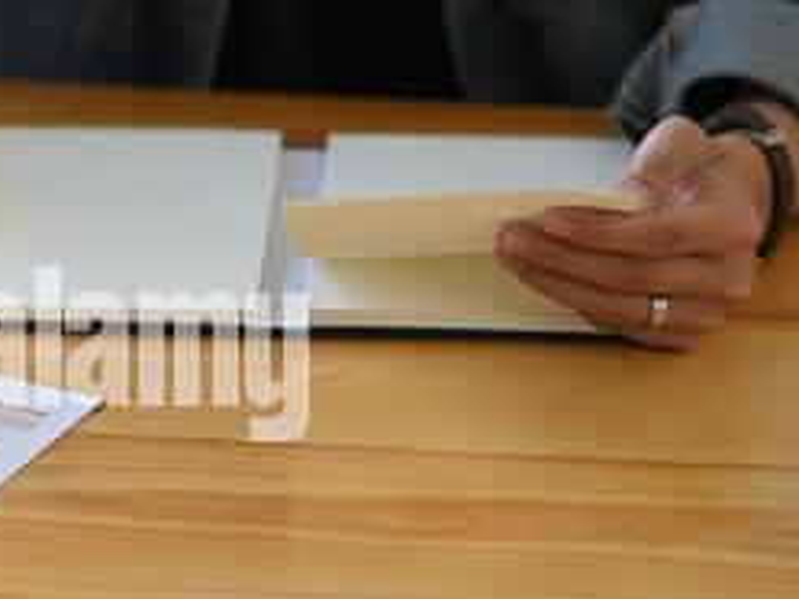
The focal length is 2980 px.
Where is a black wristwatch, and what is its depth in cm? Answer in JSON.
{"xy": [774, 156], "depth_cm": 156.9}
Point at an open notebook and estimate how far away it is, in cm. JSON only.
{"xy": [256, 230], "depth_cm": 157.0}
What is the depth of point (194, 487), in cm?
136.7
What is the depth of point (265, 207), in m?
1.600
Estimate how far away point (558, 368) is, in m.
1.467
